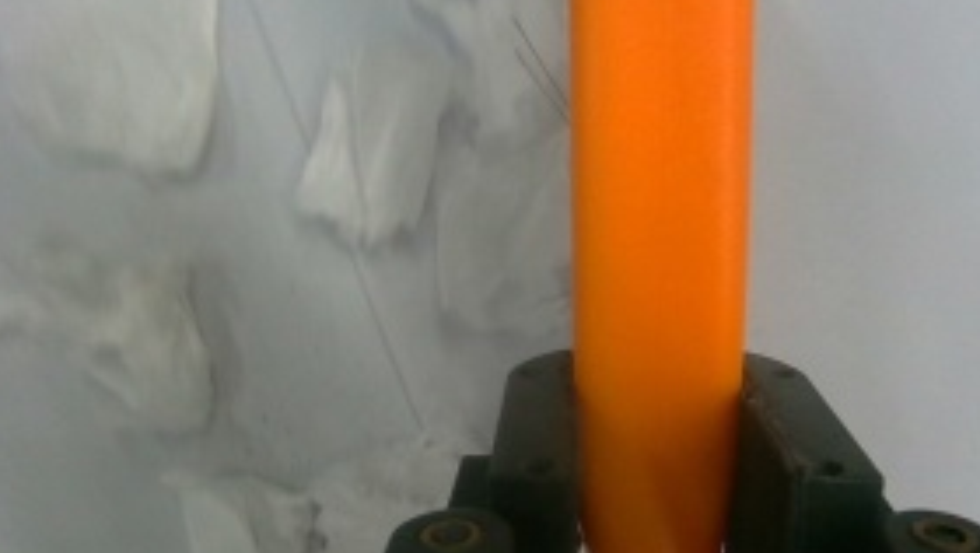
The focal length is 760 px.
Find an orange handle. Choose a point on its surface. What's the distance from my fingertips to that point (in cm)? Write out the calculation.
Where the fingertips would meet: at (643, 418), depth: about 11.2 cm
Orange handle: at (659, 5), depth: about 8.3 cm
Ahead = object depth - fingertip depth = 8.3 - 11.2 = -2.9 cm
Right of the fingertips: about 0.0 cm
Down from the fingertips: about -4.7 cm
Total distance = sqrt(ahead^2 + right^2 + down^2) = sqrt((-2.9)^2 + 0.0^2 + (-4.7)^2) = 5.5 cm
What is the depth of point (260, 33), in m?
0.181
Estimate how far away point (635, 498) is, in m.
0.094
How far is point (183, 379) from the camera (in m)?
0.165
